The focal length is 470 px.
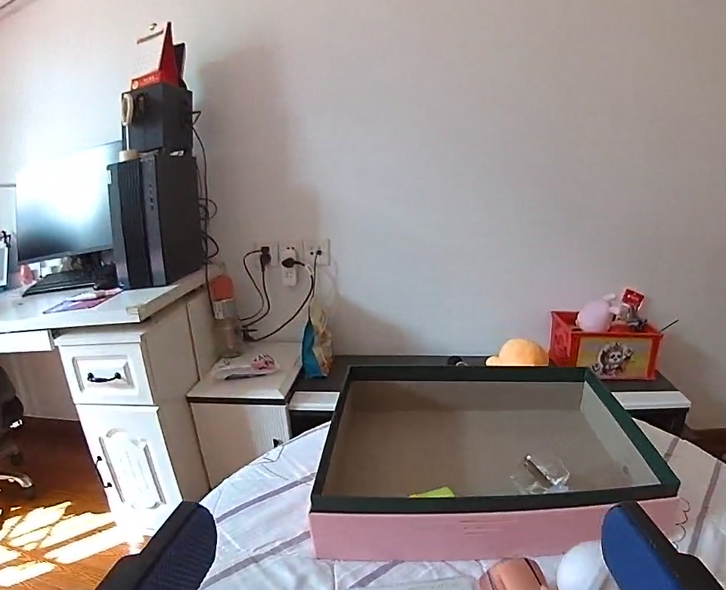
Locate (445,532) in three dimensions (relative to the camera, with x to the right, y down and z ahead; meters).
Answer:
(0.056, 0.165, 0.291)

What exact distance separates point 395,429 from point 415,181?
1094mm

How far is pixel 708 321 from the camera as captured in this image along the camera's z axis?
1429 millimetres

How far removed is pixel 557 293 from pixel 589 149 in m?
0.51

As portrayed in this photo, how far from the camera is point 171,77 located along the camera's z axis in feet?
4.01

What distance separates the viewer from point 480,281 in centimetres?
149.2

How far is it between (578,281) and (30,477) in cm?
227.2

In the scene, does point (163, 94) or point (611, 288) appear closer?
point (163, 94)

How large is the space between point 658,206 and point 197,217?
5.055 ft

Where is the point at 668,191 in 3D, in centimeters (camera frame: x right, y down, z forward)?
(104.7, -40.7, 135.4)

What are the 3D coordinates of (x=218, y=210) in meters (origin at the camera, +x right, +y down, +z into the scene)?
(-0.486, -0.294, 1.513)

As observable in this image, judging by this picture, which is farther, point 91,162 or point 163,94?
point 91,162

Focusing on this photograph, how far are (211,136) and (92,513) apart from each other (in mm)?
1351

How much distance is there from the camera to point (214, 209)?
1.51 m

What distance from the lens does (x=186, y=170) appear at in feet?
4.39

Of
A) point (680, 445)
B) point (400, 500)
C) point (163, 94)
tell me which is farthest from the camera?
point (163, 94)

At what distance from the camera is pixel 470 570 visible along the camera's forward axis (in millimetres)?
285

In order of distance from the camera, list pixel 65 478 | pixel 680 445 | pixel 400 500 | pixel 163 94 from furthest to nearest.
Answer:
pixel 65 478 → pixel 163 94 → pixel 680 445 → pixel 400 500

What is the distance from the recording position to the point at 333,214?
148.9cm

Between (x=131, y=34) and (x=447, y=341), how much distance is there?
165.5cm

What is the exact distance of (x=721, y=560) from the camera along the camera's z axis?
0.785 feet

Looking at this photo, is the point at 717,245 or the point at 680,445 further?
the point at 717,245

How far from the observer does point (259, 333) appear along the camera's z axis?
1565mm
